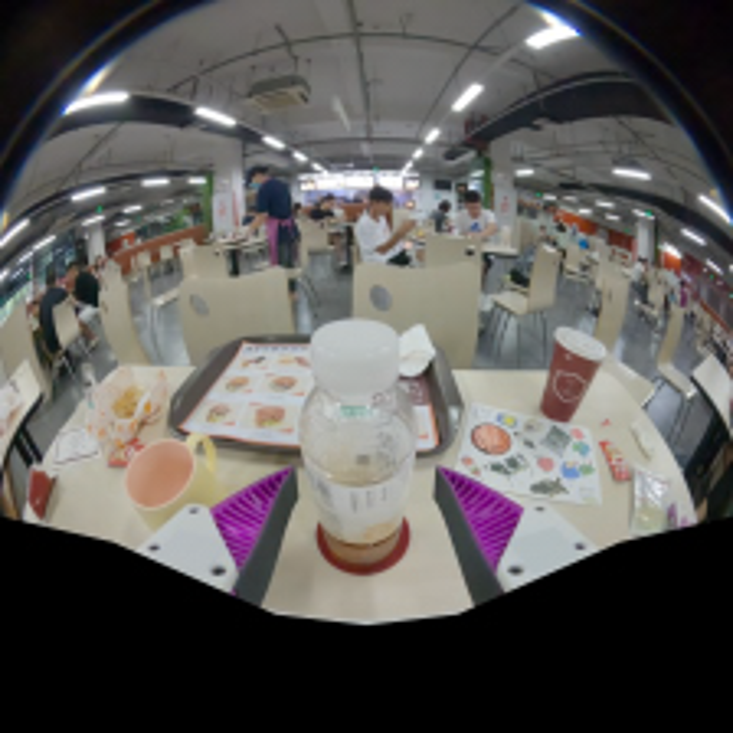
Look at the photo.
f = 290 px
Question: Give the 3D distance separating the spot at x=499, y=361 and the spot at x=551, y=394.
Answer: 198 cm.

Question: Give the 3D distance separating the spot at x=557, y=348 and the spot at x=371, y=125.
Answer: 704 cm.

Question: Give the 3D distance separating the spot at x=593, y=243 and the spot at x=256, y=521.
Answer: 688 cm.

